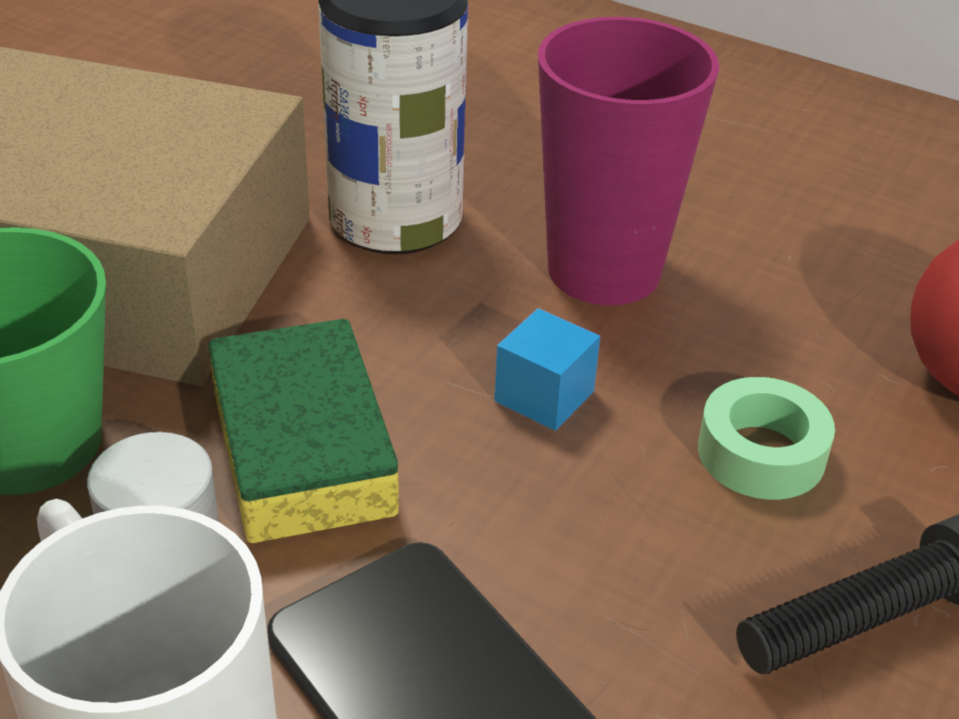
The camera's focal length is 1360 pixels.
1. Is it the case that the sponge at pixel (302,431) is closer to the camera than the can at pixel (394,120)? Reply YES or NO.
YES
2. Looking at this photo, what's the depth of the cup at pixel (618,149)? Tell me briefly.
It's roughly 567 mm from the lens.
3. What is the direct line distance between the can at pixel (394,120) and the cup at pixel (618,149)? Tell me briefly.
That's roughly 104 mm.
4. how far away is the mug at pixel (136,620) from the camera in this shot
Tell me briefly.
The mug at pixel (136,620) sits about 444 mm away.
